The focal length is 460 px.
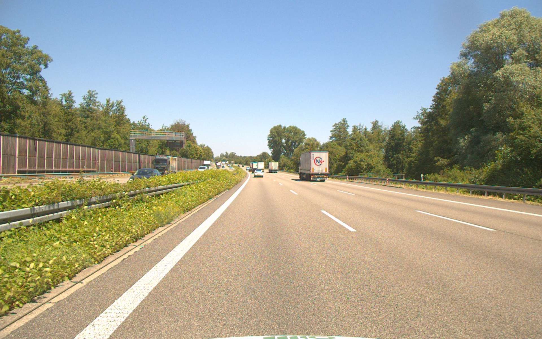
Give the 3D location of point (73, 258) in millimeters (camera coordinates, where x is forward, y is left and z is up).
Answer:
(6672, 2956, -1278)

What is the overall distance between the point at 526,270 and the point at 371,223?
6179 mm

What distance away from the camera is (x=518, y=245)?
373 inches

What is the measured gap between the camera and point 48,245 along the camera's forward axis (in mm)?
7213

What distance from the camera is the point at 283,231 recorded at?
37.7ft

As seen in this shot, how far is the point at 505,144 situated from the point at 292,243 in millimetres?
28437

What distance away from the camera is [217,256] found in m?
7.96

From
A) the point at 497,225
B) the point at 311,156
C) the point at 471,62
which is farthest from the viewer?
the point at 311,156

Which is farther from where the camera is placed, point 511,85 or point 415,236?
point 511,85

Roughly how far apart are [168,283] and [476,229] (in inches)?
347

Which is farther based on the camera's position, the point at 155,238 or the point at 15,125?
the point at 15,125

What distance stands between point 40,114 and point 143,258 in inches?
2335

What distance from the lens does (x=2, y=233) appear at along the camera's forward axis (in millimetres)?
7225

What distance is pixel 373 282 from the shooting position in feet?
20.5

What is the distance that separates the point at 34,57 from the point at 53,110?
13198 millimetres

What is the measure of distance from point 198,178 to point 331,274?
76.0ft

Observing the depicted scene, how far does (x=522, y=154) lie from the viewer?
2892 centimetres

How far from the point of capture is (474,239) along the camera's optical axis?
10.2 meters

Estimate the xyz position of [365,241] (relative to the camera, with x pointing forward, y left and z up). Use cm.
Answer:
(1003, -198, -156)

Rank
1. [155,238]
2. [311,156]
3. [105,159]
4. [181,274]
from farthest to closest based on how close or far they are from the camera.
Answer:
1. [105,159]
2. [311,156]
3. [155,238]
4. [181,274]

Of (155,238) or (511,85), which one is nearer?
(155,238)

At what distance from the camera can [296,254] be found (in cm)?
843

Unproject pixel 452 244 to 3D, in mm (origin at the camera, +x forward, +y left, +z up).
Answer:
(9511, -3691, -1546)
